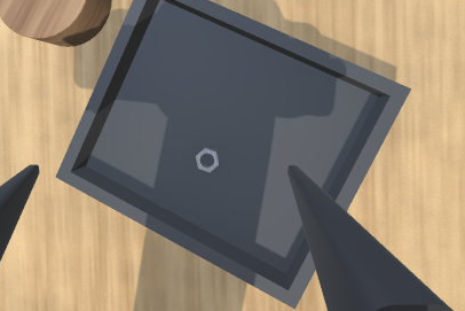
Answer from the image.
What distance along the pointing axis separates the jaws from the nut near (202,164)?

Estimated 5.9 centimeters.

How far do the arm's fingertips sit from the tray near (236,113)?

roughly 8.5 centimeters

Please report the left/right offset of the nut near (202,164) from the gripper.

I'd say 1.8 centimeters to the right.

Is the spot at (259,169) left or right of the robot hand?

From what I can see, right.

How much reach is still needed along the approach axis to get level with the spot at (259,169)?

Approximately 5.7 centimeters.

